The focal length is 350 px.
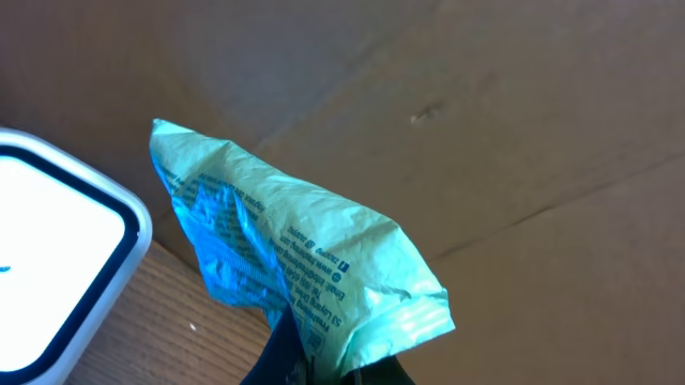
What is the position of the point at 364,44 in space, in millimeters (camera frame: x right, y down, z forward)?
(13, -75, 178)

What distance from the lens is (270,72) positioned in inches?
7.60

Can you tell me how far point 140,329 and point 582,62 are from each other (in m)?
0.303

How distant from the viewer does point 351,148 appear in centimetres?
21.1

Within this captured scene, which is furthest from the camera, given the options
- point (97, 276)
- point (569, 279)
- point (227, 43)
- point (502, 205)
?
point (569, 279)

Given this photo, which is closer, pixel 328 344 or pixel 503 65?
pixel 328 344

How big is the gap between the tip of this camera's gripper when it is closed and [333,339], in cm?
2.4

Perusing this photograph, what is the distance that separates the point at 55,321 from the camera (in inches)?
5.54

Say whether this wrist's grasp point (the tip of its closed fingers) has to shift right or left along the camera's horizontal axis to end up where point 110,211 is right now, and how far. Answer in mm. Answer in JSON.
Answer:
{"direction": "left", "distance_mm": 112}

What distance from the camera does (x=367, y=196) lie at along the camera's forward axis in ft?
0.752

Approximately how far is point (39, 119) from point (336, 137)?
209 mm

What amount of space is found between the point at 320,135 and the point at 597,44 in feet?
0.480

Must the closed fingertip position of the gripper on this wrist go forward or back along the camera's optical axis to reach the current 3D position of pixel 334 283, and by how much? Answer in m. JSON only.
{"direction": "back", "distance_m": 0.020}

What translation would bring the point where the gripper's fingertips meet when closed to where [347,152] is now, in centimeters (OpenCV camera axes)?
(0.5, -5.9, 11.8)

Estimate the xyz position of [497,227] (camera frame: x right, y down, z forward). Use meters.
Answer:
(0.104, 0.024, 0.228)

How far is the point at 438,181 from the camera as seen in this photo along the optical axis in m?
0.216

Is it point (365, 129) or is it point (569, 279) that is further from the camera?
point (569, 279)

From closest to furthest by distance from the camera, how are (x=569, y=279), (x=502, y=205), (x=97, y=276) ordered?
(x=97, y=276) < (x=502, y=205) < (x=569, y=279)

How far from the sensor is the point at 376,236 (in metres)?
0.080

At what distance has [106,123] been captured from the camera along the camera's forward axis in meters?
0.230

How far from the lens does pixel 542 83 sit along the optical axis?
176mm

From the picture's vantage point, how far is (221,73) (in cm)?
19.7

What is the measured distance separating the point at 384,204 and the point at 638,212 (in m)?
0.152

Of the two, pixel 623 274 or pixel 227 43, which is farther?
pixel 623 274

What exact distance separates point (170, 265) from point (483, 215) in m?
0.232

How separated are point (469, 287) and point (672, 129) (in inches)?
6.01

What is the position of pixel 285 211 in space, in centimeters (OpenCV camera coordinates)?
(-1.4, 0.5, 8.7)
